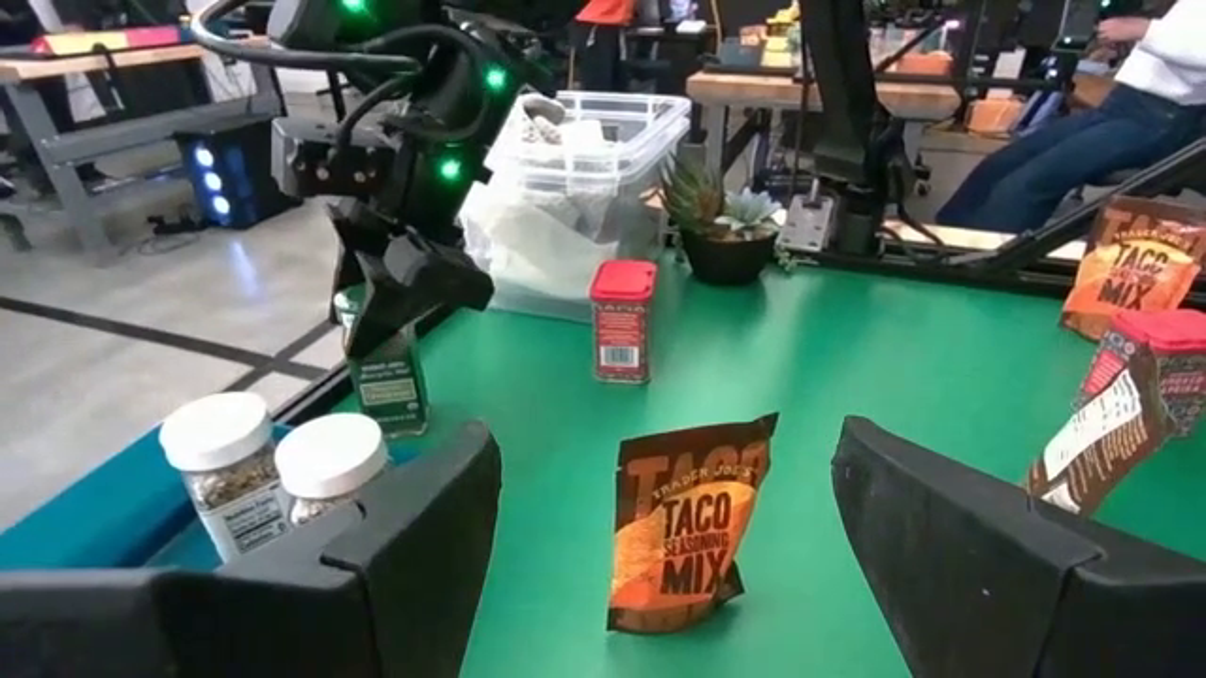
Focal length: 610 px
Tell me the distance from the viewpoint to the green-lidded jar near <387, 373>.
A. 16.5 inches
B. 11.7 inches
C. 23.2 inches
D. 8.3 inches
A

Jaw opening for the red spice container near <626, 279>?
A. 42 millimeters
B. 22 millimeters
A

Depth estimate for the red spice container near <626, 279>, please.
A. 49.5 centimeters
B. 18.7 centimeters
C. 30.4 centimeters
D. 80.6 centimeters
A

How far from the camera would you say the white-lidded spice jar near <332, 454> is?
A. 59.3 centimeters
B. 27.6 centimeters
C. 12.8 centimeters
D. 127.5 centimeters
B

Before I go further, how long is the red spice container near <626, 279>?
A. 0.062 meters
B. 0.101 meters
B

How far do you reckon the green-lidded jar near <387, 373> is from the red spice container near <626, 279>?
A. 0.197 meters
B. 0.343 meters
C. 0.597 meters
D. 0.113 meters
A

